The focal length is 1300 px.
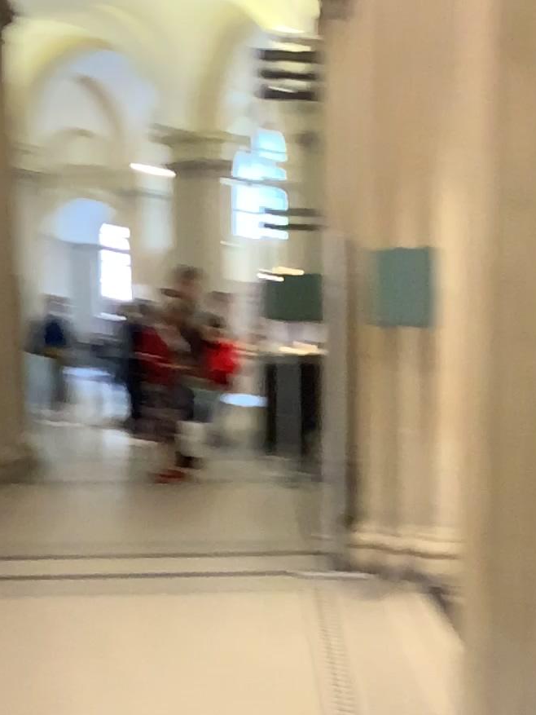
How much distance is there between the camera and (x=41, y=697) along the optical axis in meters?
4.83

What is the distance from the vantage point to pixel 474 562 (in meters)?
3.42

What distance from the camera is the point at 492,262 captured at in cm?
334

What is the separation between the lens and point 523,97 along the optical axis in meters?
3.27
